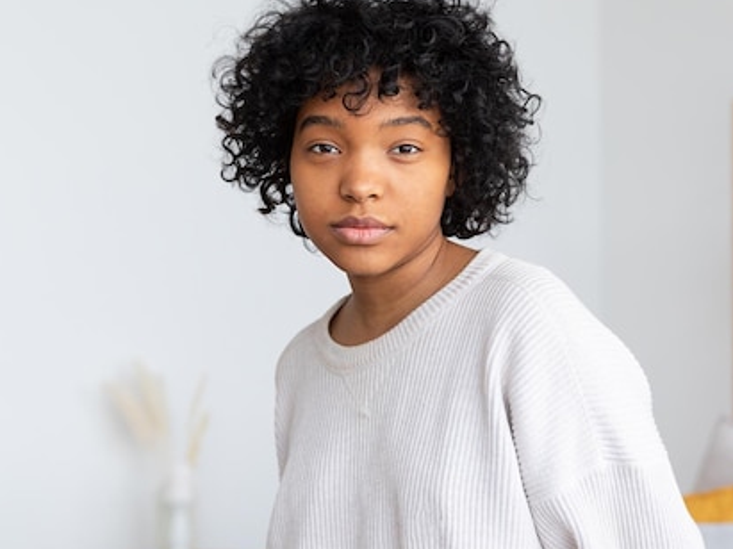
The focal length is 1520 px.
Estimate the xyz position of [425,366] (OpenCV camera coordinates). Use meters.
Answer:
(0.05, 0.08, 1.30)

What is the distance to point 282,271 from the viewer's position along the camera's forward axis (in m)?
4.47

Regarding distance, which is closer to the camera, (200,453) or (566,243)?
(200,453)

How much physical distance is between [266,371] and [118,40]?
1041 millimetres

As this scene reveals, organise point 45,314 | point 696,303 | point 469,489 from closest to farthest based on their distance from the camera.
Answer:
point 469,489
point 45,314
point 696,303

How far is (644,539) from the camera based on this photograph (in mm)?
1263

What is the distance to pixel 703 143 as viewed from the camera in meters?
4.87

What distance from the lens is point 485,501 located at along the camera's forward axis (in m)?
1.24

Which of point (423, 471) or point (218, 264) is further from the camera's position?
point (218, 264)

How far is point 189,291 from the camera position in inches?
169

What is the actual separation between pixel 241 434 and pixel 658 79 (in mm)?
1817

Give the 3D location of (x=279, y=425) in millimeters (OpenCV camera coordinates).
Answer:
(-90, 155, 1559)

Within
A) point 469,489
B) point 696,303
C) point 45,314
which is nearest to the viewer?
point 469,489

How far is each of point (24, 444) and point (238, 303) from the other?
757 millimetres

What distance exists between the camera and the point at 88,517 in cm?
412

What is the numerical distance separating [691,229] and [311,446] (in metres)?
3.69

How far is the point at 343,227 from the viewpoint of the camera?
1.27m

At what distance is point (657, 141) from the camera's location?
503cm

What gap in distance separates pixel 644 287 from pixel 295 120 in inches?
150

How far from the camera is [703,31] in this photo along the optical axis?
4839 mm

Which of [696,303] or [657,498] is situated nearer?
[657,498]

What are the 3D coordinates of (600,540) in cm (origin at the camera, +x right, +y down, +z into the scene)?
(19, 22, 125)

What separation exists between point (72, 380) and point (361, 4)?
292cm
